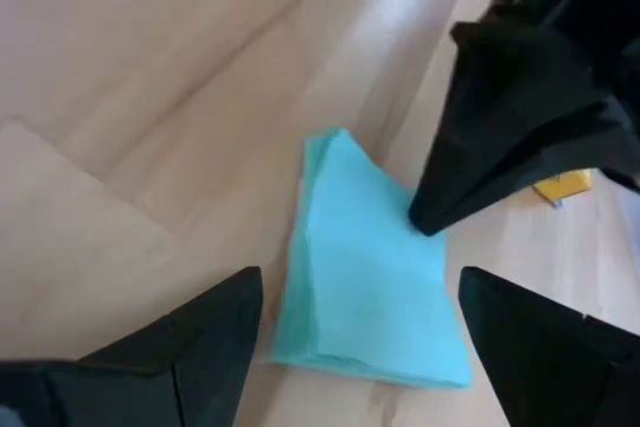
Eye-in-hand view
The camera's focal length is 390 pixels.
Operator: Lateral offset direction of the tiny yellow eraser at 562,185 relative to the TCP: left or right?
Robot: Confirmed: right.
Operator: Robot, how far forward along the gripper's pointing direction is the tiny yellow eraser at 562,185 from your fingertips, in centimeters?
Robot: Approximately 15.8 cm.
